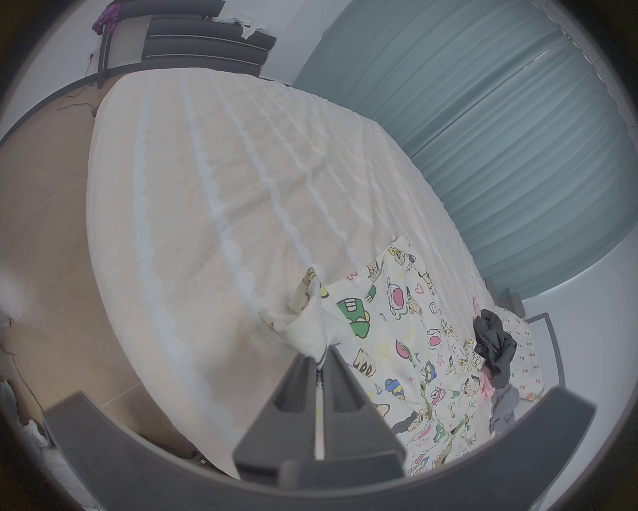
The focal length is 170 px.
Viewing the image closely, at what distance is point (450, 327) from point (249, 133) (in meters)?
0.58

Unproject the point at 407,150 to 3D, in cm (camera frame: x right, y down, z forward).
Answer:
(75.5, -87.9, 121.3)

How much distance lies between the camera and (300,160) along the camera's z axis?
27.7cm

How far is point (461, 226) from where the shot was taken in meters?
1.18

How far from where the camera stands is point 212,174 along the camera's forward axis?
17.3 centimetres

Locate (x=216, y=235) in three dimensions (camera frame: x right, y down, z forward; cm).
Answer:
(-9.7, -1.9, 15.1)

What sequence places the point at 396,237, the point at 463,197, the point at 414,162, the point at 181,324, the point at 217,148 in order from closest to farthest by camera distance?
1. the point at 181,324
2. the point at 217,148
3. the point at 396,237
4. the point at 463,197
5. the point at 414,162

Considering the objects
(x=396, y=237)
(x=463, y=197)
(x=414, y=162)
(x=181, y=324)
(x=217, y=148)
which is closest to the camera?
(x=181, y=324)

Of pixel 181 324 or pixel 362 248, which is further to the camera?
pixel 362 248

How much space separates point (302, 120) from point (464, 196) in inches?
55.40

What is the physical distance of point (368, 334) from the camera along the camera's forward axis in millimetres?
174

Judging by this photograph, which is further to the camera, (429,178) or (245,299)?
(429,178)

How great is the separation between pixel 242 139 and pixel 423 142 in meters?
1.50

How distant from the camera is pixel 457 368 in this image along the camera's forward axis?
29.1 cm

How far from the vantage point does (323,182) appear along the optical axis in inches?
11.18

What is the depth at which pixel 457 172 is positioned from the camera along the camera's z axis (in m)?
1.04

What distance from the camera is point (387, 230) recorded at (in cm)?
33.8

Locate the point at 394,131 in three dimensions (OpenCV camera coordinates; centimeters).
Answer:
(65.2, -105.8, 119.9)

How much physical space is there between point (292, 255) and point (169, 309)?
5.12 inches

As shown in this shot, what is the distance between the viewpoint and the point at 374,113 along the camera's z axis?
3.996ft

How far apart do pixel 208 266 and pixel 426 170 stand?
1617 mm

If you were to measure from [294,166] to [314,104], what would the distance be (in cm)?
47.1

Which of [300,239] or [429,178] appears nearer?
[300,239]
